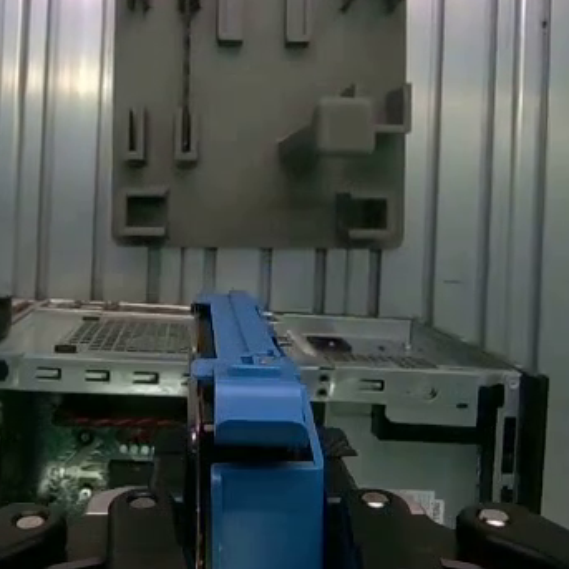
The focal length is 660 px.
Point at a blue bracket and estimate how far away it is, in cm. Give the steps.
Location: (267, 495)
Edge pixels: (215, 449), (317, 439)
Span in pixels = √((317 - 215)² + (449 - 439)²) = 102 px
Real span ≈ 2.0 cm
Distance = focal length × real span / span in pixels = 660 × 2.0 / 102 = 12.9 cm
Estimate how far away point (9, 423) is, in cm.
40.0
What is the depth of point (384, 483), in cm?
31.8
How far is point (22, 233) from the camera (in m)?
0.473
